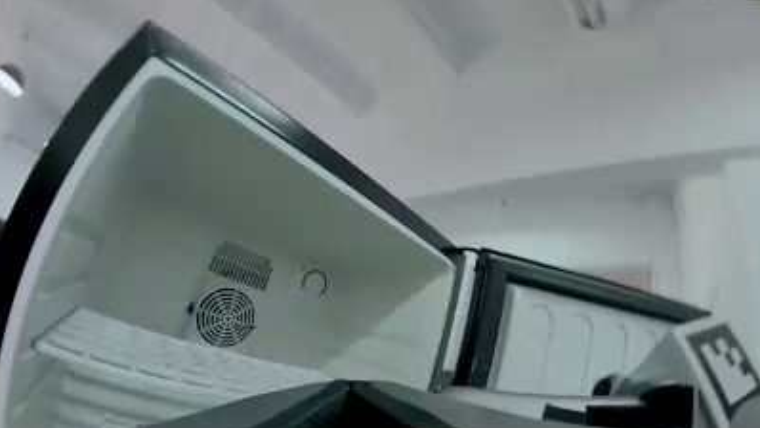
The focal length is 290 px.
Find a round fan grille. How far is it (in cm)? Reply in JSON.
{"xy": [224, 314], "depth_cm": 36.4}
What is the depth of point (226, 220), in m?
0.366
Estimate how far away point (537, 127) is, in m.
1.632
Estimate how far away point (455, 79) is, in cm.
245.3
